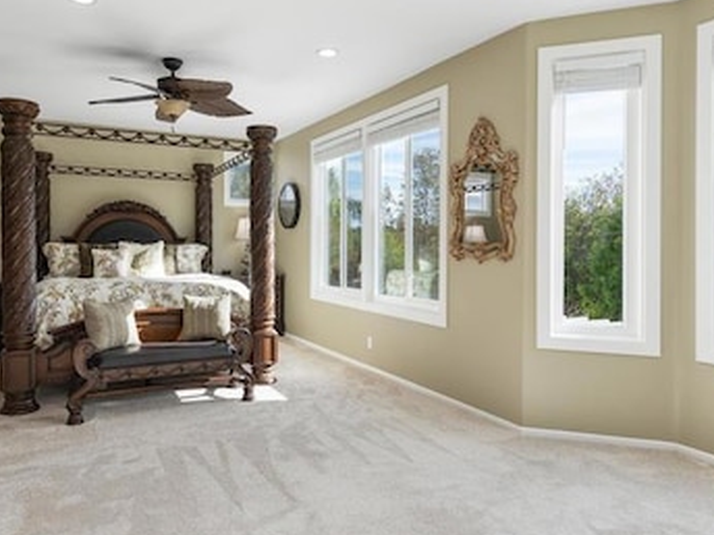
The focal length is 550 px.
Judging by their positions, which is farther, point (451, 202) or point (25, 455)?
point (451, 202)

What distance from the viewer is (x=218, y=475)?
290 centimetres

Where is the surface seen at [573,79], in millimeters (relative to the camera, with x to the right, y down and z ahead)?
(1367, -1212, 3577)

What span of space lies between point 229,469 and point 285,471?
1.01 ft

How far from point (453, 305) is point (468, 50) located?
1.93 meters

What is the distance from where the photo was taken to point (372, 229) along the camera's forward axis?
17.7ft

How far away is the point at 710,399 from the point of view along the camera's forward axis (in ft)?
11.0

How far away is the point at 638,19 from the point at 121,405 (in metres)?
4.41

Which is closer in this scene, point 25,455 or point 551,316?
point 25,455

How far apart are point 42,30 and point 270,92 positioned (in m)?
2.08

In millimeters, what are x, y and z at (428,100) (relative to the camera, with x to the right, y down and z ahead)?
(568, -1391, 4524)

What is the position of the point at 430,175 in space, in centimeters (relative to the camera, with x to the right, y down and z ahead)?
(60, -80, 469)

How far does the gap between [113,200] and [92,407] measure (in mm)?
3384

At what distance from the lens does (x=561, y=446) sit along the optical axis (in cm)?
350

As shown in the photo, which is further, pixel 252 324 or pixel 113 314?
pixel 252 324

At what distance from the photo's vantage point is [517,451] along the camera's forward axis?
11.2ft

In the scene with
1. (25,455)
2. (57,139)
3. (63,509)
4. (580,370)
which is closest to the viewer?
(63,509)

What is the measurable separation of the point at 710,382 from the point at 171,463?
3103mm

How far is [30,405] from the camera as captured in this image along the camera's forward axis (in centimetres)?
385

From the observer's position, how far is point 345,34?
12.3 feet

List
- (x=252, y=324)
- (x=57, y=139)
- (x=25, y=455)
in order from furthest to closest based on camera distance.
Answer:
1. (x=57, y=139)
2. (x=252, y=324)
3. (x=25, y=455)

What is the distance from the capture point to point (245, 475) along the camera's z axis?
2.92 meters

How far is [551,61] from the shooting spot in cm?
359
